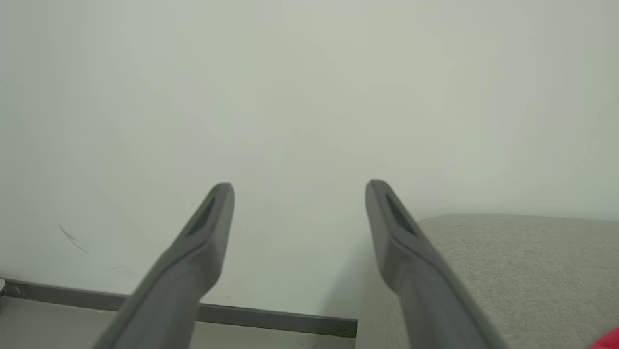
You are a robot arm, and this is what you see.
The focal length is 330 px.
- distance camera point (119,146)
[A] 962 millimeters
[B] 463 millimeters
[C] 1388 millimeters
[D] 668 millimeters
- B
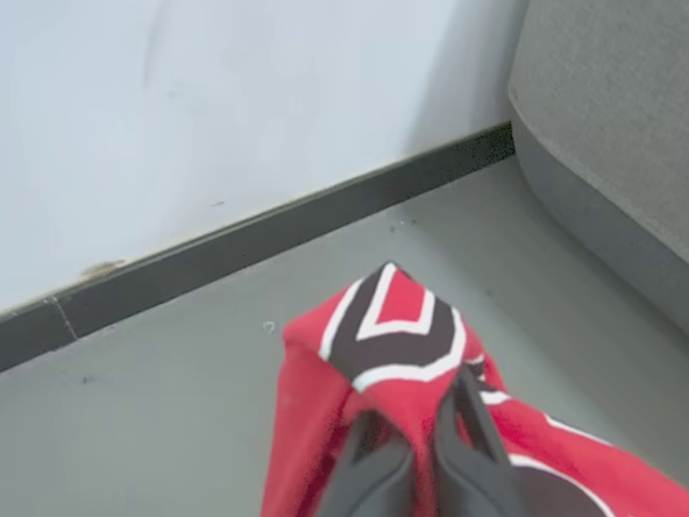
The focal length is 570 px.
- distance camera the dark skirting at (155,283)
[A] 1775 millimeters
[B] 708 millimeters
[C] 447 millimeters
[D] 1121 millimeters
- C
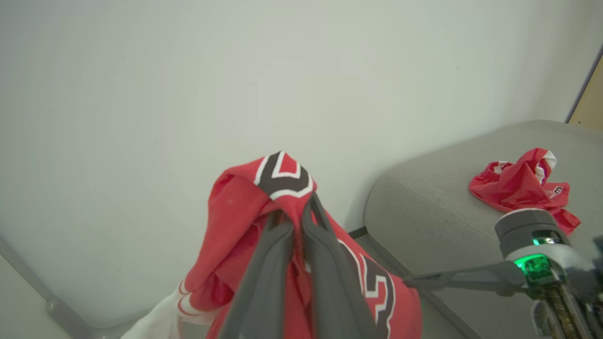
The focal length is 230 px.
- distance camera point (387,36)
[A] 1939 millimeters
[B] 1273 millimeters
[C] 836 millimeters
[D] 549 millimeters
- D
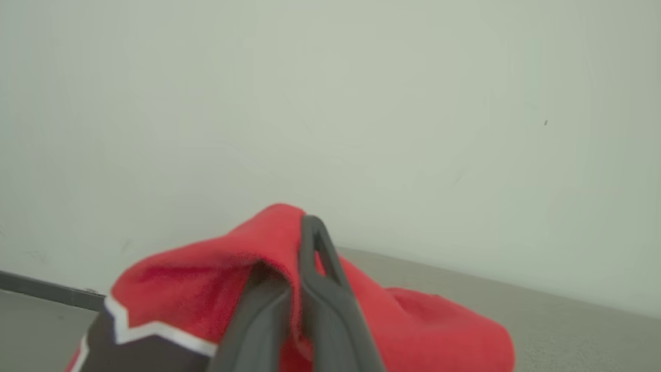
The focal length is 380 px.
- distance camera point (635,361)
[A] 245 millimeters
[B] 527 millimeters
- B
